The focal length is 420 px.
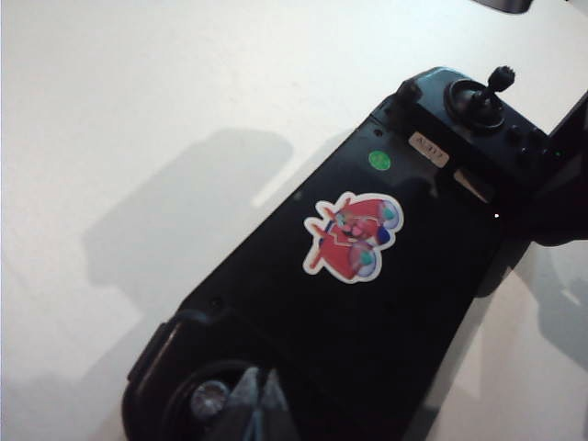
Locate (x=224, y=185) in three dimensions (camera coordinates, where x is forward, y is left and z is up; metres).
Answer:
(0.184, 0.034, 0.016)

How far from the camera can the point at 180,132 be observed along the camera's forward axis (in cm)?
18.9

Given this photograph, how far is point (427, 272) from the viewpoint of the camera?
0.16 m

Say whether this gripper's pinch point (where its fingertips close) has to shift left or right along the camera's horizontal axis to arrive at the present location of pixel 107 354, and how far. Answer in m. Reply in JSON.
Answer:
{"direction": "left", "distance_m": 0.057}

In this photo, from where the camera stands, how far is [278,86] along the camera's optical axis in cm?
22.0

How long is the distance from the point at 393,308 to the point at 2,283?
0.445 ft

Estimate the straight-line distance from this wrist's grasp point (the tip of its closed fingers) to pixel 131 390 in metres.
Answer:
0.04

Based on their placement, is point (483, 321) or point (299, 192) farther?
point (483, 321)

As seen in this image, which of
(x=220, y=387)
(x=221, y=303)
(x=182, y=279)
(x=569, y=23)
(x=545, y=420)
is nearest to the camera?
(x=220, y=387)

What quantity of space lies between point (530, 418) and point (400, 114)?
0.483 feet

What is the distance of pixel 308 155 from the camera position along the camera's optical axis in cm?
20.6

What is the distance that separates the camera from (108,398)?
0.14 meters

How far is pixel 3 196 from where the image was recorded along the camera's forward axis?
15.4 centimetres

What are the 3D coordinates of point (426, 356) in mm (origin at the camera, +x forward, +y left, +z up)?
(145, -43, -47)

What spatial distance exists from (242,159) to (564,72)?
0.893ft

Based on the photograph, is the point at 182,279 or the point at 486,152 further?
the point at 486,152

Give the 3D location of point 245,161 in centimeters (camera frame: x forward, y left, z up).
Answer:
(19.3, 2.6, 2.8)

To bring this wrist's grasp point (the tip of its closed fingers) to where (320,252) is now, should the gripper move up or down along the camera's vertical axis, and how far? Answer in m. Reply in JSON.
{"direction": "up", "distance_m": 0.027}

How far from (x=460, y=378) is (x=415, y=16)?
23.4 centimetres

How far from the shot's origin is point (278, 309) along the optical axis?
137 mm

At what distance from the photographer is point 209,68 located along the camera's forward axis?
8.29 inches

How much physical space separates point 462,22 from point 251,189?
0.22 m

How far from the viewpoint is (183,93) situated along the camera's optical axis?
0.20 meters

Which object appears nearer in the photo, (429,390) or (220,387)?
(220,387)

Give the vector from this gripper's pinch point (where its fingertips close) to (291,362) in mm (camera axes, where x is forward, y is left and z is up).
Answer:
(34, -6, -6)

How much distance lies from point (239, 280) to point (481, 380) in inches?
4.70

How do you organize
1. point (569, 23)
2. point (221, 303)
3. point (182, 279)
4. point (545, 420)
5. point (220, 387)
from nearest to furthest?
point (220, 387), point (221, 303), point (182, 279), point (545, 420), point (569, 23)
